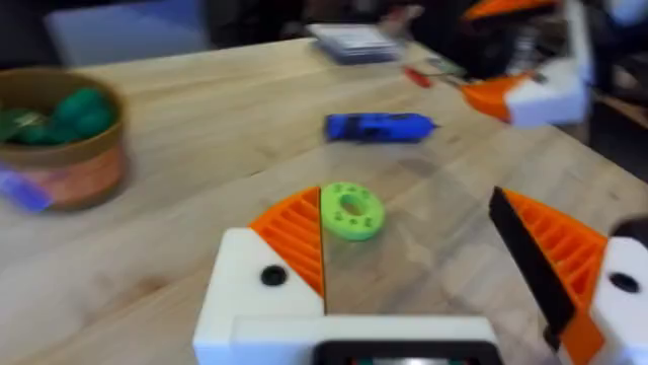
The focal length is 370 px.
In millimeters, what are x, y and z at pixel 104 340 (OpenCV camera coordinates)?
(-184, 131, 313)

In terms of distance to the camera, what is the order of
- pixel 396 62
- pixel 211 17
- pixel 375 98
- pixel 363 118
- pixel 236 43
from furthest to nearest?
pixel 211 17 → pixel 236 43 → pixel 396 62 → pixel 375 98 → pixel 363 118

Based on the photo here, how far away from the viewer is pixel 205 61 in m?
0.675

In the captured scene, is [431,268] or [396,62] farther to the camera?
[396,62]

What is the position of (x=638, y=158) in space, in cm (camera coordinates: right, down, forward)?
(128.4, -11.1, 149.2)

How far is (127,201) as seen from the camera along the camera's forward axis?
416 mm

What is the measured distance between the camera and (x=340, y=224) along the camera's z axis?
0.453 metres

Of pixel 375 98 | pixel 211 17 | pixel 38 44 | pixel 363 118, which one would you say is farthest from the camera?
pixel 211 17

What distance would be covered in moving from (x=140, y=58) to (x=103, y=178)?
1.332 meters

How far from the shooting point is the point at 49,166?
0.324 metres

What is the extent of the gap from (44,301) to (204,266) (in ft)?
0.447

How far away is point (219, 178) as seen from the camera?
477mm

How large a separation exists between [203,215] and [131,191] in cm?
8.7

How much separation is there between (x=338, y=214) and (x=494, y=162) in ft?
1.276

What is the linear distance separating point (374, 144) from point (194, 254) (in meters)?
0.356

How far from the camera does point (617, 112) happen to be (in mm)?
1743

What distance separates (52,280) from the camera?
1.099 feet

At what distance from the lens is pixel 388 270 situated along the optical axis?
447 millimetres

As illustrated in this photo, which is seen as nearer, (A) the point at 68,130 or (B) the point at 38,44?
(A) the point at 68,130

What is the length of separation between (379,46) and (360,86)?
0.157 metres

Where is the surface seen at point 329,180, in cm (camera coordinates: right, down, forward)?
(1.2, -0.8, 53.2)

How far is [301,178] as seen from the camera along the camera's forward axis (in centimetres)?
51.8

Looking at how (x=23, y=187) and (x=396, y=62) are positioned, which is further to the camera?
(x=396, y=62)
